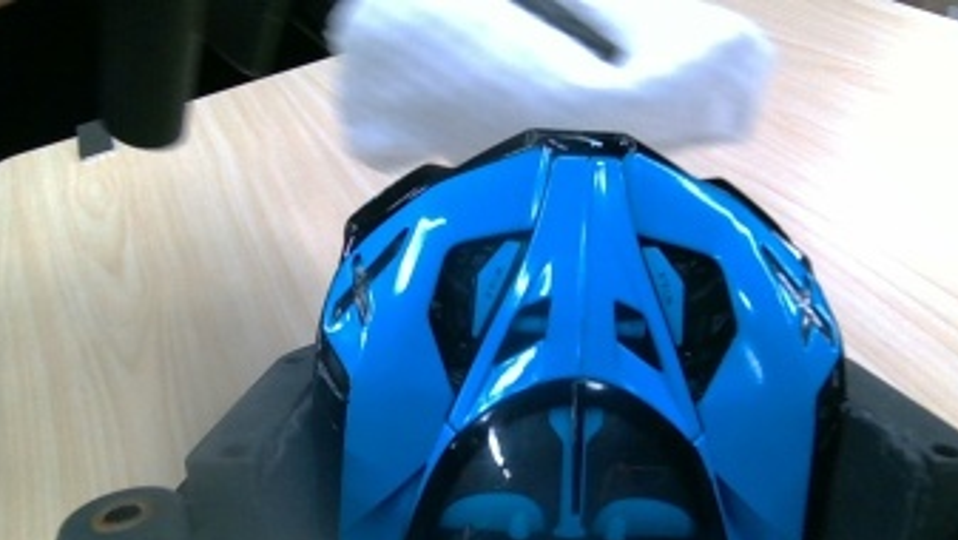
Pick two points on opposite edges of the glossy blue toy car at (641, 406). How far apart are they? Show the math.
Physical span ≈ 6.0 cm
Edge pixels: (328, 406), (834, 406)
Apparent span = 834 - 328 = 506 px
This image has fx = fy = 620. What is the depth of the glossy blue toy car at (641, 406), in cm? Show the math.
Distance = focal length * physical span / apparent span = 620 * 6.0 / 506 = 7.4 cm
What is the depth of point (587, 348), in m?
0.07
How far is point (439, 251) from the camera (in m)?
0.07
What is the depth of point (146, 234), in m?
0.33
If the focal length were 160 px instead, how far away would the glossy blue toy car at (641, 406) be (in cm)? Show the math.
Distance = focal length * physical span / apparent span = 160 * 6.0 / 506 = 1.9 cm
